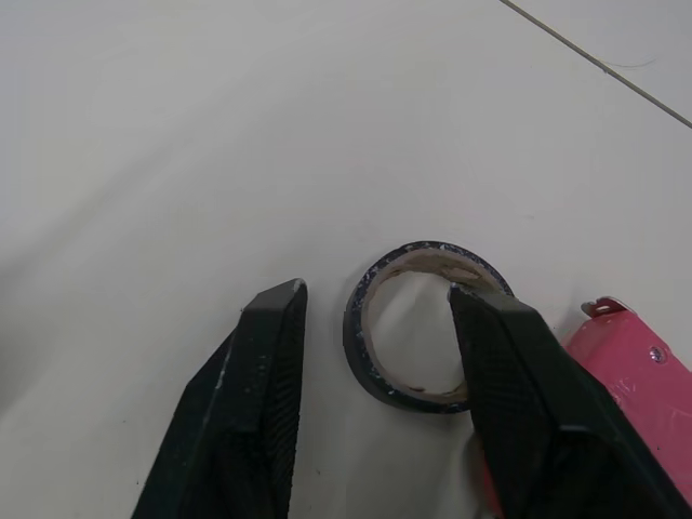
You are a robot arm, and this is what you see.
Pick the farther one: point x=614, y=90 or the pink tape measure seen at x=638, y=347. Point x=614, y=90.
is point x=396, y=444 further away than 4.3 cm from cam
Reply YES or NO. YES.
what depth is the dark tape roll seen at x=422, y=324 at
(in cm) 10.8 cm.
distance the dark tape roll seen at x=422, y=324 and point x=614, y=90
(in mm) 127 mm.
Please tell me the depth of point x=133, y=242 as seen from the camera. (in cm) 10.6 cm.
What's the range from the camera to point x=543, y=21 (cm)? 16.5 cm.
